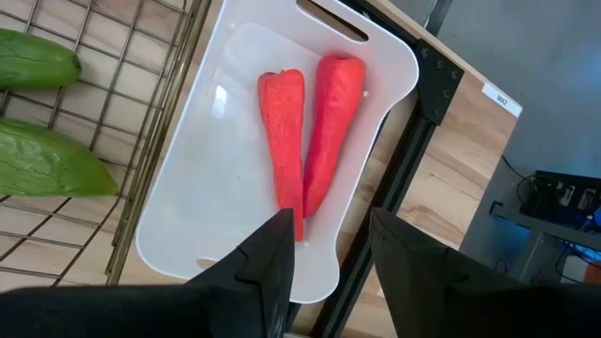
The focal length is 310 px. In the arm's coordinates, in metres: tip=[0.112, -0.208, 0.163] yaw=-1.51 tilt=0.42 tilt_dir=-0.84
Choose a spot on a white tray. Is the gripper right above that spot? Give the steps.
White tray: pixel (235, 196)
Where the gripper would land: (252, 172)
Offset right in the picture ~ -0.015 m
Offset up in the picture ~ -0.020 m
Picture right, in the arm's axes = (cos(yaw), sin(yaw)) = (cos(-1.51), sin(-1.51)) = (0.061, -0.998)
Picture up, in the arm's axes = (-sin(yaw), cos(yaw)) = (0.998, 0.061)
Move = offset right * picture right + offset up * picture up = -0.015 * (0.061, -0.998) + (-0.020) * (0.998, 0.061) = (-0.021, 0.014) m
Target = tip + move = (0.112, -0.208) + (-0.021, 0.014) = (0.091, -0.194) m
Distance to move = sqrt((-0.021)**2 + 0.014**2) = 0.025 m
Lined up (within 0.02 m)? 0.025 >= 0.02, so no
